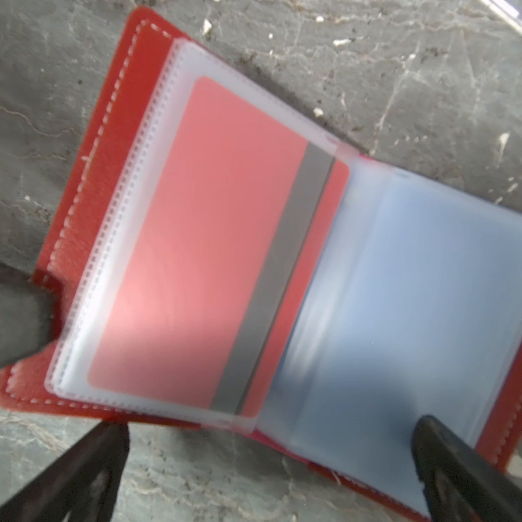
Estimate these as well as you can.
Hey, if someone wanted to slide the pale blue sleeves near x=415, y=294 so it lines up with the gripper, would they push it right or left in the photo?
left
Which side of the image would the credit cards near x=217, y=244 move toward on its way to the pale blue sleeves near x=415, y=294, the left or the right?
right
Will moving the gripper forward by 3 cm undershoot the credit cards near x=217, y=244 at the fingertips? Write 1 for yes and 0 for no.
0
